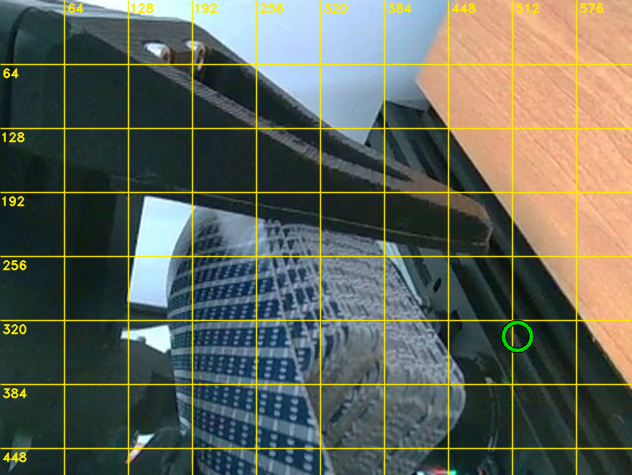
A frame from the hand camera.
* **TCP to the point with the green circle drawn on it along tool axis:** 23.0 cm
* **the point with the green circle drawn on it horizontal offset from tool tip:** 13.3 cm right
